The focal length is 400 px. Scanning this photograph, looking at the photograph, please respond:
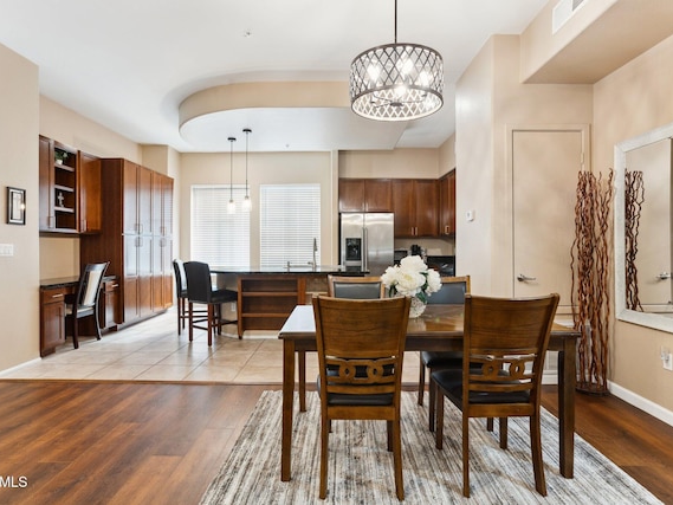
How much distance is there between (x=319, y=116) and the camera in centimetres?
494

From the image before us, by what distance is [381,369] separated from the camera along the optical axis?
1.86m

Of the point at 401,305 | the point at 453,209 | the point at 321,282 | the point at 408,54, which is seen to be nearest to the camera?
the point at 401,305

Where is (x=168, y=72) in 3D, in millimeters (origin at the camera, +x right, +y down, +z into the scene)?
(-1772, -1895, 4190)

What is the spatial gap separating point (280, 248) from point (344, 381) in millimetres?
5749

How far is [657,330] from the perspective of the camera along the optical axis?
113 inches

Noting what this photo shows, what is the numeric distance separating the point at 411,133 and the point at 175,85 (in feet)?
11.6

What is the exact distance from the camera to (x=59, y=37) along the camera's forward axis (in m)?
3.41

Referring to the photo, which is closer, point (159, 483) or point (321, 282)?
point (159, 483)

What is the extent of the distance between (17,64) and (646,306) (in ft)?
18.5

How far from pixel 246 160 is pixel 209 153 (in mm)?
749

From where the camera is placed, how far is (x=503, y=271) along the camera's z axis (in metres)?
3.48

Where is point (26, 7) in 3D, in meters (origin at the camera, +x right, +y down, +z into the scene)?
(-2.36, -1.87, 2.99)

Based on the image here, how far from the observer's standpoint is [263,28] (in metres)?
3.39

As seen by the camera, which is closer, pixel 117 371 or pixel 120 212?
pixel 117 371

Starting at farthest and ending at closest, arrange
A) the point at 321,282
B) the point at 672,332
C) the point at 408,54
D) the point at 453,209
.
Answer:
1. the point at 453,209
2. the point at 321,282
3. the point at 672,332
4. the point at 408,54

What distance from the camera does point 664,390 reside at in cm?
279

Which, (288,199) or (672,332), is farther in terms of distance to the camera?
(288,199)

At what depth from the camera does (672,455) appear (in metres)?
2.31

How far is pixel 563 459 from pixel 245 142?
562cm

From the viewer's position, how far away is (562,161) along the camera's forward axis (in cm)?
348

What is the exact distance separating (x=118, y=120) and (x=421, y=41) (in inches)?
171

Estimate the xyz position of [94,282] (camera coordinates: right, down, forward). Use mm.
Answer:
(-2815, 343, 4578)
